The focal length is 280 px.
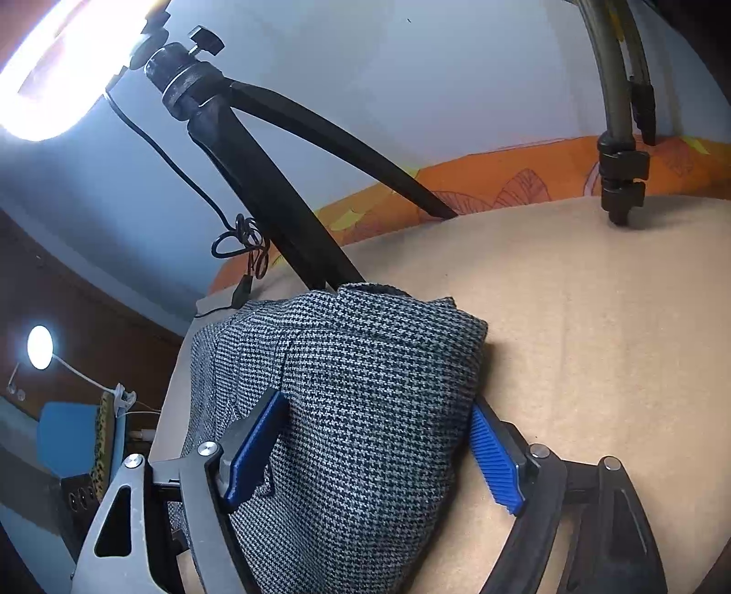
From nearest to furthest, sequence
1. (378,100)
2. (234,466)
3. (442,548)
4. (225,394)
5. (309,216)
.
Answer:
(234,466)
(442,548)
(309,216)
(225,394)
(378,100)

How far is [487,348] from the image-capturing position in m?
0.121

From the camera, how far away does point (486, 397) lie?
4.33 inches

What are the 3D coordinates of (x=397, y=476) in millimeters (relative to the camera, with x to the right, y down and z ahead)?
(10, 55, 85)

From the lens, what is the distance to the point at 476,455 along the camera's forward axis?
0.090 metres

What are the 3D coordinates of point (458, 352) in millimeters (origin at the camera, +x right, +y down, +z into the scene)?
(32, 13, 97)

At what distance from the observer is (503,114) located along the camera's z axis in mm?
155

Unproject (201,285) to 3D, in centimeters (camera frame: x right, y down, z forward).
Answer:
(-52.9, -9.7, 77.7)

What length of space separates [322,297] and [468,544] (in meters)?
0.117

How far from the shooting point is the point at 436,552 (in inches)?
3.34

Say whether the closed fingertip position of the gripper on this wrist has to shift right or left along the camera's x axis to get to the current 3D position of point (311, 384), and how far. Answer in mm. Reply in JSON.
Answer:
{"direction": "left", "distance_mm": 22}

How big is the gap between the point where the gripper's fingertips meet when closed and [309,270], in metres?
0.067

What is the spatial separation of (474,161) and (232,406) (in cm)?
24.8

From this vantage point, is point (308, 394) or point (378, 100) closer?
point (308, 394)

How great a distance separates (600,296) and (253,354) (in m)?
0.164

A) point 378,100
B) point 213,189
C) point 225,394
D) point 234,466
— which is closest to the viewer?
point 234,466

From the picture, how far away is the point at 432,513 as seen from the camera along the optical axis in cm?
8.4

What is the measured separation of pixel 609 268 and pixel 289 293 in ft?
0.824

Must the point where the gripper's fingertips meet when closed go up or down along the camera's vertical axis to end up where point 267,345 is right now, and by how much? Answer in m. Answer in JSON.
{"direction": "up", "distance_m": 0.024}

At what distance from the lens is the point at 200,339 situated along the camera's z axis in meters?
0.175

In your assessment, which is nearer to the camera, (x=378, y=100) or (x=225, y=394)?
(x=225, y=394)

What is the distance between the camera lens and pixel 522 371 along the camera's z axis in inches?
4.13

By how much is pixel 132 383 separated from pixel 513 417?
4.920ft

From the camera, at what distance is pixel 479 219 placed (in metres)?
0.160

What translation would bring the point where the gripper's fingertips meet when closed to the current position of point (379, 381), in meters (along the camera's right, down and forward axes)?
(0.003, -0.014, -0.035)

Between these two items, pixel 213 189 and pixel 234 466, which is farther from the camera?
pixel 213 189
